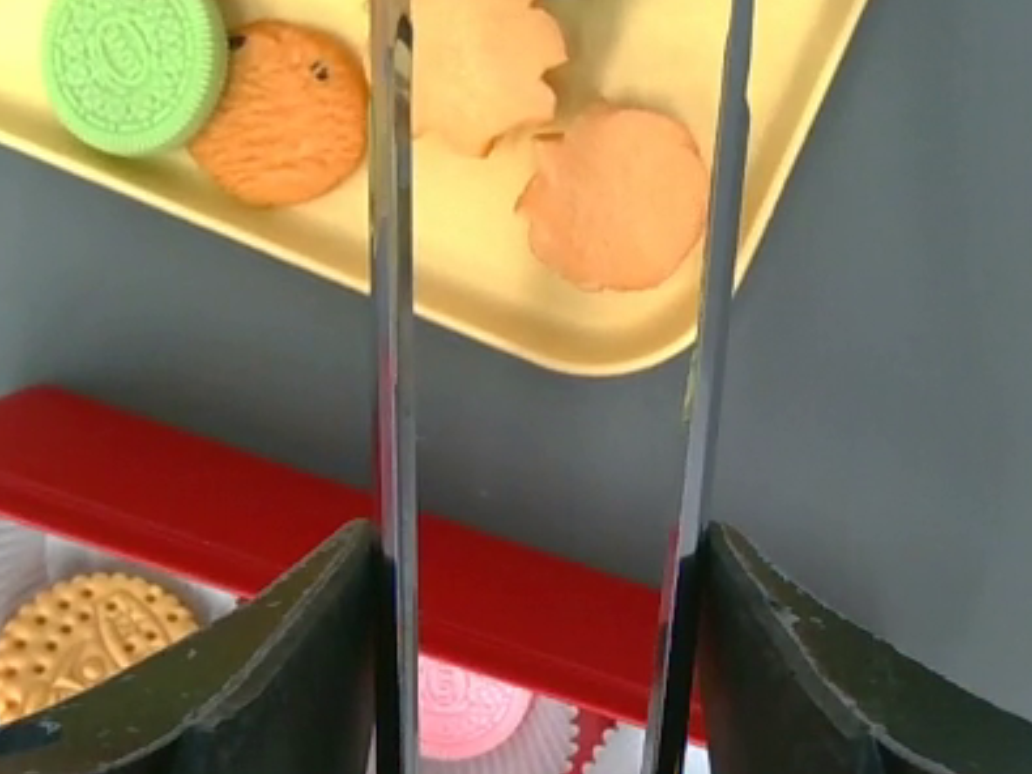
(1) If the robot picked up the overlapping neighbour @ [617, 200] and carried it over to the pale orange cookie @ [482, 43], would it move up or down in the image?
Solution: Up
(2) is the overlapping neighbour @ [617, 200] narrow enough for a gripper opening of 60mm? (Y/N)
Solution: Y
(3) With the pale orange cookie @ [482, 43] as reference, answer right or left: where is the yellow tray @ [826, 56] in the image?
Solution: Right
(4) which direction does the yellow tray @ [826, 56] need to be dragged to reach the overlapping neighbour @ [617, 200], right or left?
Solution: Left
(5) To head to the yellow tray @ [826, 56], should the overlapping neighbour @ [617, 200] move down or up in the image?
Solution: Up
